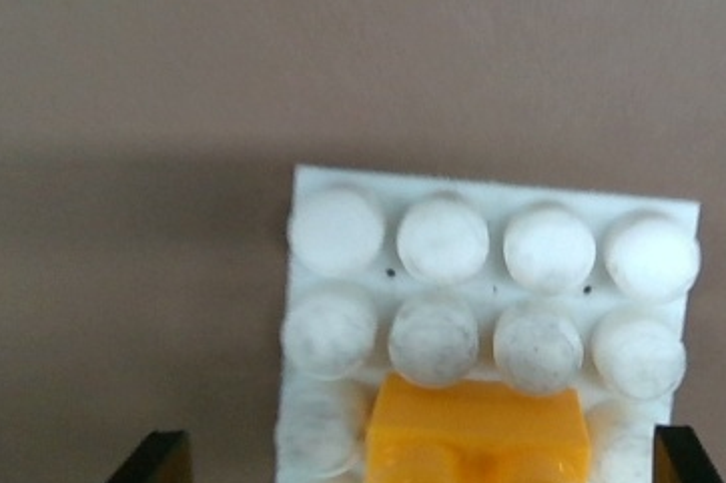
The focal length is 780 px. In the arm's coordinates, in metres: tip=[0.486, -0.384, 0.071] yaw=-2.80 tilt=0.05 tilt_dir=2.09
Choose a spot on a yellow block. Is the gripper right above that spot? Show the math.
Yellow block: pixel (474, 469)
Going straight down, the gripper lands at: (437, 344)
Gap right in the image ~ 0.010 m
Gap up in the image ~ -0.023 m
Image right, in the arm's axes = (cos(yaw), sin(yaw)) = (cos(-2.80), sin(-2.80)) = (-0.942, -0.335)
Image up, in the arm's axes = (-sin(yaw), cos(yaw)) = (0.335, -0.942)
Move = gap right * image right + gap up * image up = 0.010 * (-0.942, -0.335) + (-0.023) * (0.335, -0.942) = (-0.017, 0.018) m
Target = tip + move = (0.486, -0.384) + (-0.017, 0.018) = (0.469, -0.366) m
Length of the move = sqrt((-0.017)**2 + 0.018**2) = 0.025 m
Lined up (within 0.02 m)? 0.025 >= 0.02, so no
